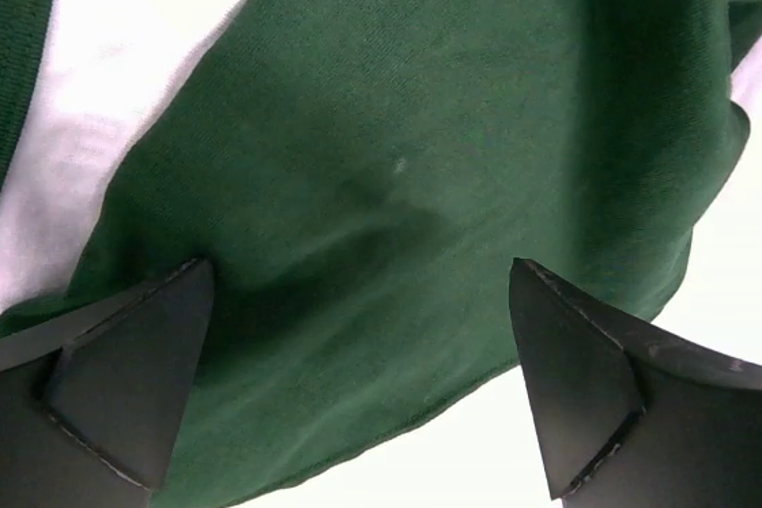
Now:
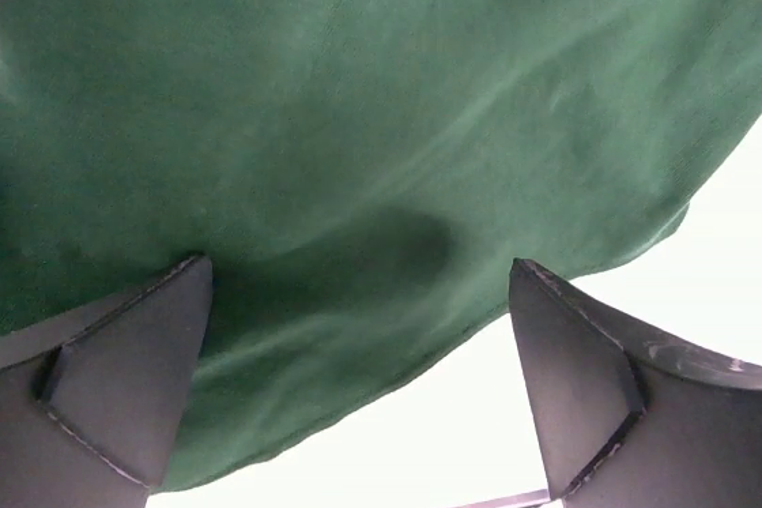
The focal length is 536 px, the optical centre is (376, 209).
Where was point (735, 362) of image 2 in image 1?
on the gripper
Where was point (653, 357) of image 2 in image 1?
on the gripper
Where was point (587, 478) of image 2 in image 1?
on the gripper
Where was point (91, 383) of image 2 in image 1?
on the gripper
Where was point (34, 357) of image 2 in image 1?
on the gripper
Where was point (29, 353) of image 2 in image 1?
on the gripper
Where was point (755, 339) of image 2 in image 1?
hidden
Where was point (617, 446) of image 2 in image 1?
on the gripper
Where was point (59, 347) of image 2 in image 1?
on the gripper
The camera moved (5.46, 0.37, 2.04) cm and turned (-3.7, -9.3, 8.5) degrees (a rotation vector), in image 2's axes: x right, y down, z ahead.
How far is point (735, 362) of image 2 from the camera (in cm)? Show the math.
Same point in image 1: it moves with the camera, so can't triangulate
Depth ≈ 7.7 cm
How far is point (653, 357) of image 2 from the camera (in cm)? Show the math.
Same point in image 1: it moves with the camera, so can't triangulate
Depth ≈ 7.8 cm
